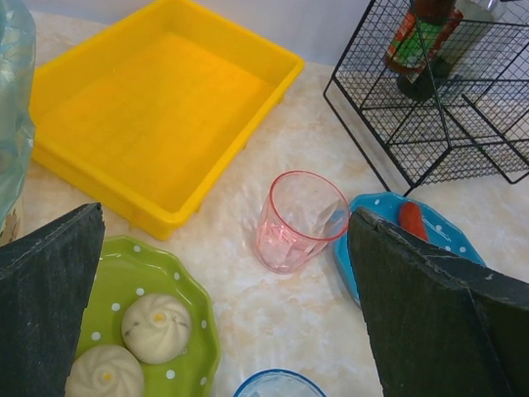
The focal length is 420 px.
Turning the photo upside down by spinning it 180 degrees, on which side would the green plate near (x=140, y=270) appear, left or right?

right

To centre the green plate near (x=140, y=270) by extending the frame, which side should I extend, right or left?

left

